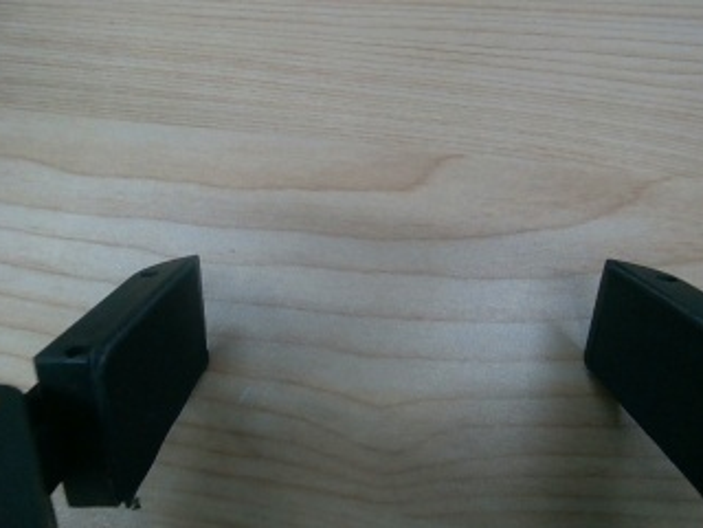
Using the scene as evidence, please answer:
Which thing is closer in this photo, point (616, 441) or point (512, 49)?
point (616, 441)

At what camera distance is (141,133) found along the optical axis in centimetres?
16.0

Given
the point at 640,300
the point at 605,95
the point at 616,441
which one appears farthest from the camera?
the point at 605,95

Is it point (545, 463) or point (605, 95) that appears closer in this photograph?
point (545, 463)

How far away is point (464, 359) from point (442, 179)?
5.8cm

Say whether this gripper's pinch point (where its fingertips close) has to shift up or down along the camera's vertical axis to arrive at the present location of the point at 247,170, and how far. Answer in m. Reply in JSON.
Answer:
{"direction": "up", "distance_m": 0.037}

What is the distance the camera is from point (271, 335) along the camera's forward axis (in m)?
0.134

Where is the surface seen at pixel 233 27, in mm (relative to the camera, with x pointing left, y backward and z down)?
(45, -180, -90)

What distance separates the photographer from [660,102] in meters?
0.167

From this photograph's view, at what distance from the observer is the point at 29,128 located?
0.161 meters

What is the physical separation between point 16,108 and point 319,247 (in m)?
0.120

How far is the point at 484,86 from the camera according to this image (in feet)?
0.554

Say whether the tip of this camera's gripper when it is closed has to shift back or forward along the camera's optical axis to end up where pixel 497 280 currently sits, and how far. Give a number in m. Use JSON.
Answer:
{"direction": "forward", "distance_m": 0.028}

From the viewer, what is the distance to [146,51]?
0.575ft

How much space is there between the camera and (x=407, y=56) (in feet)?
0.574

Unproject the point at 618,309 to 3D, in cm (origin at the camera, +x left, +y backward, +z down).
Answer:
(-5.1, -9.0, 0.9)

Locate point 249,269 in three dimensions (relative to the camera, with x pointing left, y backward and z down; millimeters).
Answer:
(30, -141, 2)

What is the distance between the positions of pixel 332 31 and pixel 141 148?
0.083 m

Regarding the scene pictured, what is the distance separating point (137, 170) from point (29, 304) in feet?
0.168

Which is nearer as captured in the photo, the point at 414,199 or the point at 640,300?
the point at 640,300

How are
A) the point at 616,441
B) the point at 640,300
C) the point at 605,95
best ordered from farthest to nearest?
the point at 605,95 → the point at 616,441 → the point at 640,300

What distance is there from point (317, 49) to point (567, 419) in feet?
0.484

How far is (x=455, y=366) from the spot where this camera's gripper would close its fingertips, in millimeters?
35

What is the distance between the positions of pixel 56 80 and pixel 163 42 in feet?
0.132

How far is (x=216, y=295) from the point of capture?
136 millimetres

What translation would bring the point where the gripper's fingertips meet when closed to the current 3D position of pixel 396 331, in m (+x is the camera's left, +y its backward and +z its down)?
(-0.004, -0.021, 0.012)

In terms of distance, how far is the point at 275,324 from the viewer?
13.5 centimetres
